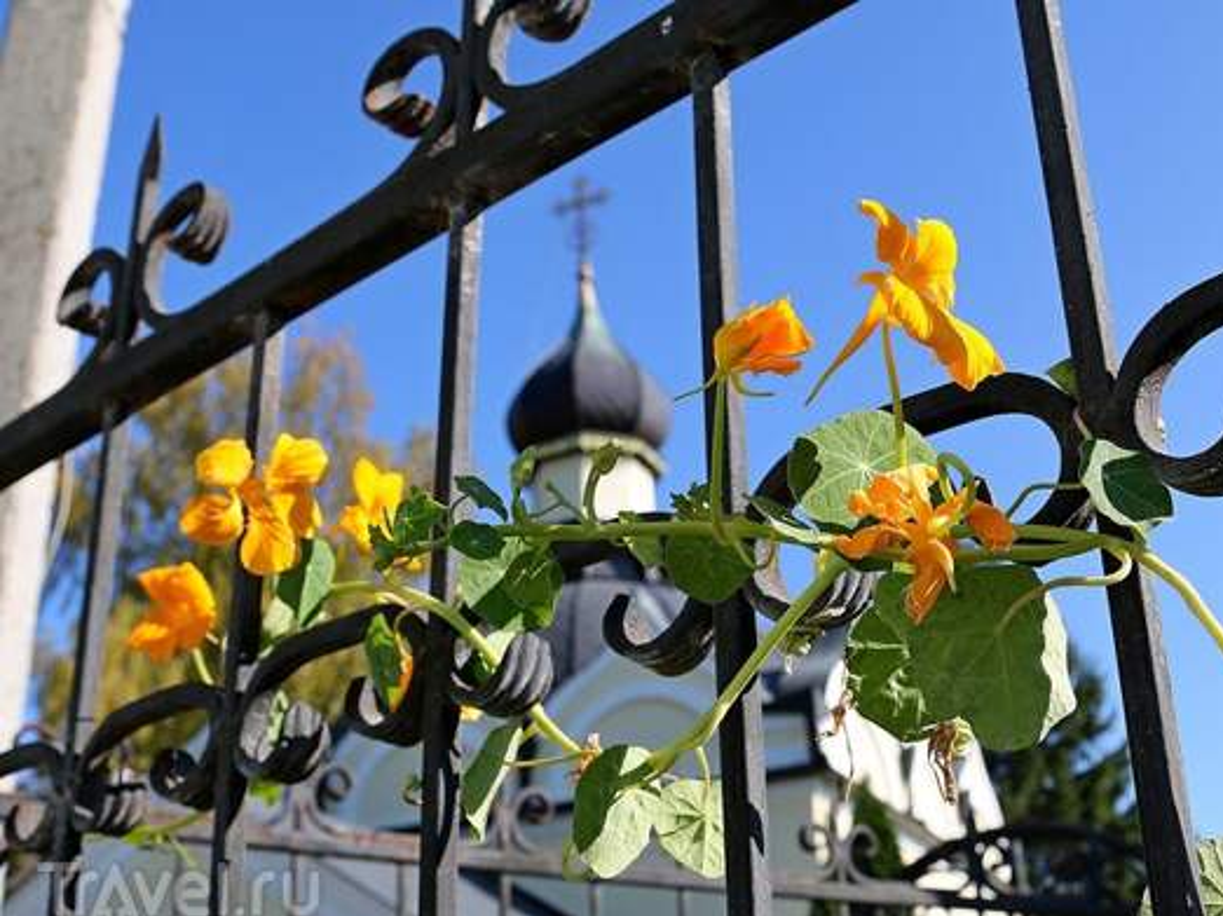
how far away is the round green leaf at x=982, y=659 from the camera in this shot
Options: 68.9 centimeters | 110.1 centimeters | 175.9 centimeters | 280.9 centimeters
68.9 centimeters

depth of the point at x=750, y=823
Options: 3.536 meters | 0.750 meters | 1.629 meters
0.750 meters

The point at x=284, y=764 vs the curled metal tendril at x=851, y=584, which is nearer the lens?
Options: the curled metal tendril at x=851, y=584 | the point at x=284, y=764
the curled metal tendril at x=851, y=584

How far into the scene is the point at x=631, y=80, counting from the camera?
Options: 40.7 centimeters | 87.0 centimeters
87.0 centimeters

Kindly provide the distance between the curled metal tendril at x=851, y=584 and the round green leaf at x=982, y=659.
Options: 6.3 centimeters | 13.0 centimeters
6.3 centimeters

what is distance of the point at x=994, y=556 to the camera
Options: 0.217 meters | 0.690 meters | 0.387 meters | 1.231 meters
0.690 meters

